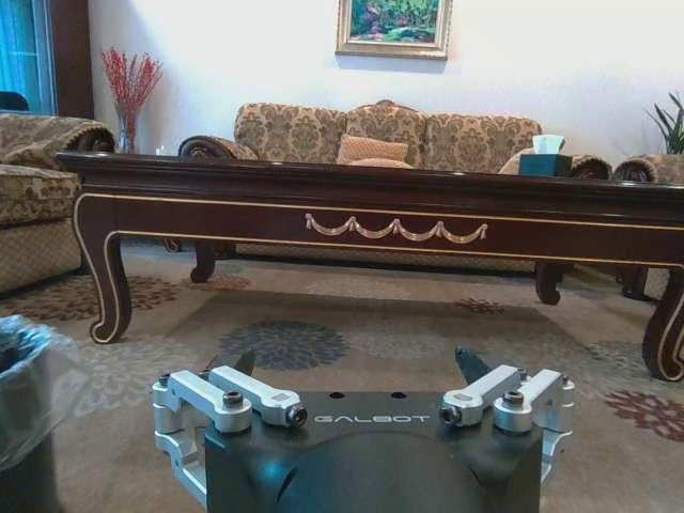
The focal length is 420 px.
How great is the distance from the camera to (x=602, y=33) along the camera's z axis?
2.899 metres

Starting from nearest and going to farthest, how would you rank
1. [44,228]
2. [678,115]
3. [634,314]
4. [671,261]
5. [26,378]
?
[26,378]
[671,261]
[44,228]
[634,314]
[678,115]

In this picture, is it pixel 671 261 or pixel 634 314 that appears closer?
pixel 671 261

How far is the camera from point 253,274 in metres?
2.062

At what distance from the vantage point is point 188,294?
5.478 feet

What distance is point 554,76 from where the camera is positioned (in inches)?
116.75

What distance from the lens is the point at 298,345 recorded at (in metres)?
1.225

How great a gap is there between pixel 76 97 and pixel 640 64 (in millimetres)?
4000

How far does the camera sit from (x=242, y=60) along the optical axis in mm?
3048

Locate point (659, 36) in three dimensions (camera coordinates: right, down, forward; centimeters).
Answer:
(224.6, -154.8, 288.4)

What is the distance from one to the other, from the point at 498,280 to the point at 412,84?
162.9 centimetres

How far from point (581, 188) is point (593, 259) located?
0.188 meters

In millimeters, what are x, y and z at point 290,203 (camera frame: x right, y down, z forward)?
(-117, -142, 1061)

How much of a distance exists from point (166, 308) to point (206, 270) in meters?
0.385

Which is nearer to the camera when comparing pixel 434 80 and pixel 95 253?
pixel 95 253

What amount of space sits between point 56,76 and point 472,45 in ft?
9.377

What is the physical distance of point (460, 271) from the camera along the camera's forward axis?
232.8 cm

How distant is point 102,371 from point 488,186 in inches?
40.78

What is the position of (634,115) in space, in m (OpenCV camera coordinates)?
(2.145, -1.037, 2.984)

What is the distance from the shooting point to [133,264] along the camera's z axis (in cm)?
211.7

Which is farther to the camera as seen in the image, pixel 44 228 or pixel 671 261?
pixel 44 228

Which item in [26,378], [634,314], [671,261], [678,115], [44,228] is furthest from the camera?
[678,115]

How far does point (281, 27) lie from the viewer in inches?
117.94
